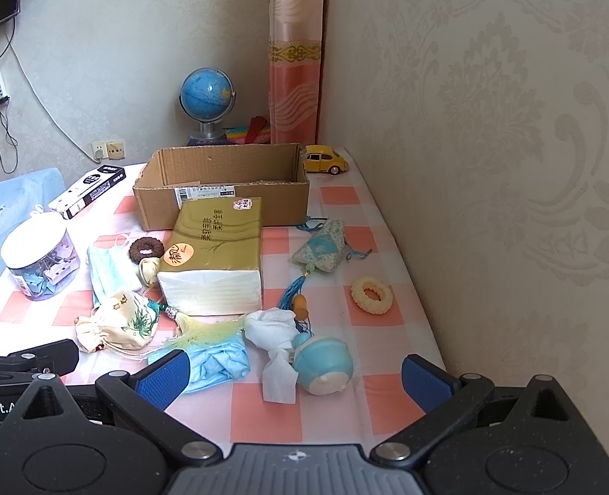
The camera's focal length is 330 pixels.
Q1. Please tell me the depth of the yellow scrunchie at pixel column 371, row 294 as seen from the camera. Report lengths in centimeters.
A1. about 34.4 cm

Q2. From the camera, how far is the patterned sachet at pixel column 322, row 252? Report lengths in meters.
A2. about 0.363 m

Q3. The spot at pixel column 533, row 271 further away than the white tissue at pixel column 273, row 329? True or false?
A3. false

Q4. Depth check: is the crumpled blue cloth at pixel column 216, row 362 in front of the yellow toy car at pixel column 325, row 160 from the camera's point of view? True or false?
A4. true

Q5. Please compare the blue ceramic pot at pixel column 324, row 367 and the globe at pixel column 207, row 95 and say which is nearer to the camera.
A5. the blue ceramic pot

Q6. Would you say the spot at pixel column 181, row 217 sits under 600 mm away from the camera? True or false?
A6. true

